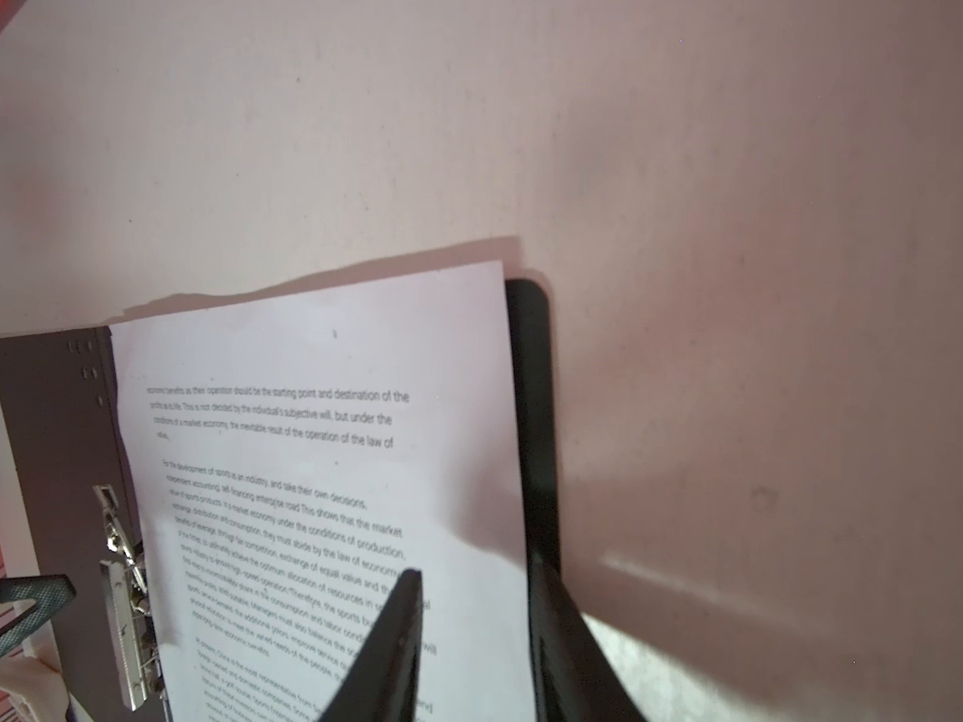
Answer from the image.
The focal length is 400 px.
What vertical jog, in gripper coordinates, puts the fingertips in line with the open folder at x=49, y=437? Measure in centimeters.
down by 9.0
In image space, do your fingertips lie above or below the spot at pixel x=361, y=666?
above
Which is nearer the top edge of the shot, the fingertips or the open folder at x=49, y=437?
the open folder at x=49, y=437
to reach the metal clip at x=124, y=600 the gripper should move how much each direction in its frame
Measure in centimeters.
left by 19.3, then down by 12.6, then forward by 8.5
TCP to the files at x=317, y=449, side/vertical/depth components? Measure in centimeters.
left by 5.0, then up by 0.3, then forward by 4.6
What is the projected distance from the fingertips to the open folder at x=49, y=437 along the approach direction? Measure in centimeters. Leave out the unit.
17.8
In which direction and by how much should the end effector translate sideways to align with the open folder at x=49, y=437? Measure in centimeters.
left by 30.3
